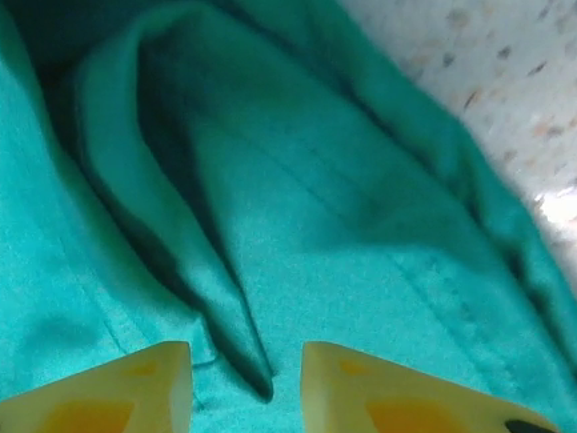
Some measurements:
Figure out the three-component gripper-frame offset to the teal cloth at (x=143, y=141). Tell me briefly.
Head 19 mm left, 34 mm up and 22 mm forward.
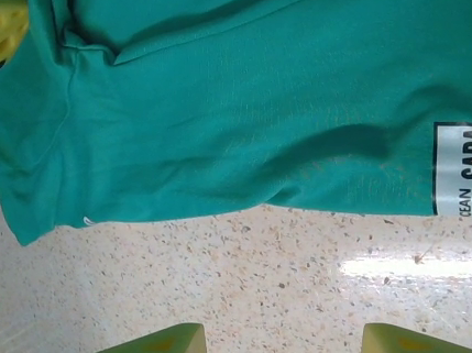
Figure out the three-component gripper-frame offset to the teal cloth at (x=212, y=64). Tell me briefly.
Head 32 mm left, 33 mm up and 138 mm forward.
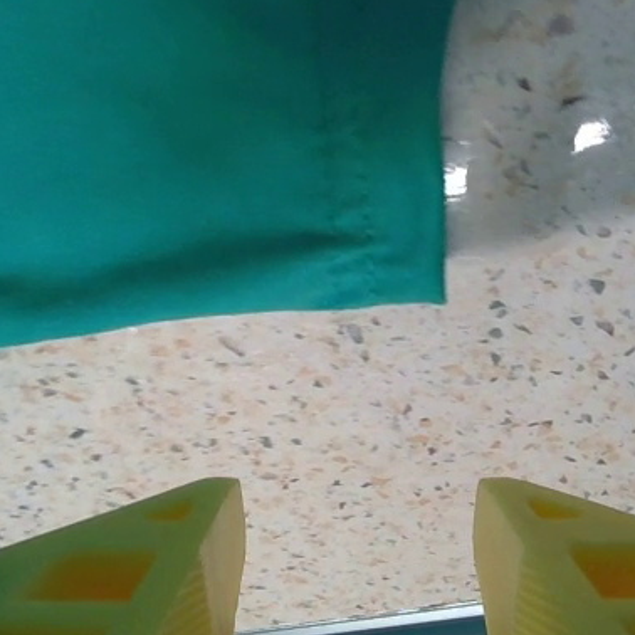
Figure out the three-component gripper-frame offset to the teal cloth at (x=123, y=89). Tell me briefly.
Head 38 mm left, 51 mm up and 39 mm forward.
